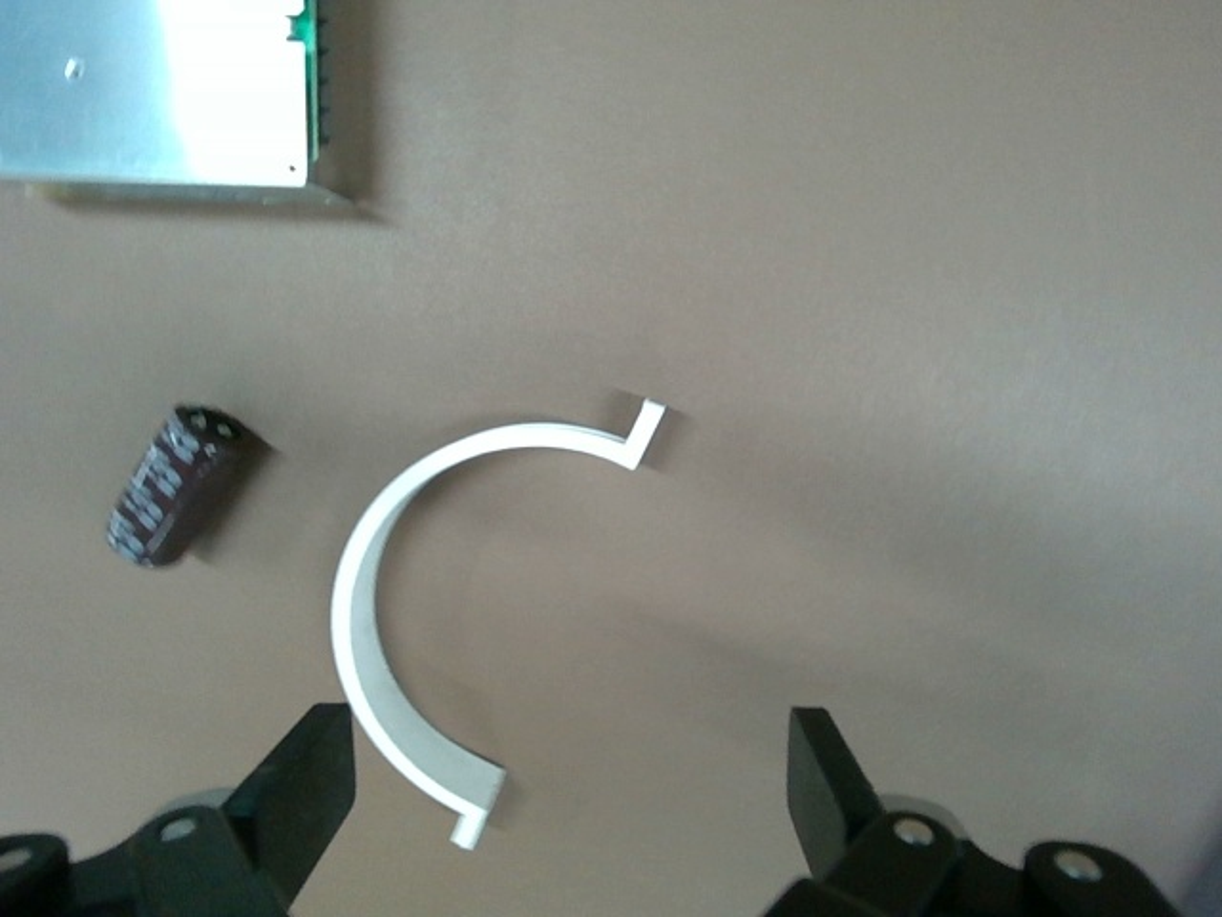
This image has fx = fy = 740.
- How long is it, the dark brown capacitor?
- Best guess, 6.6 centimeters.
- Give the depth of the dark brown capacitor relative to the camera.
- I'd estimate 27.9 centimeters.
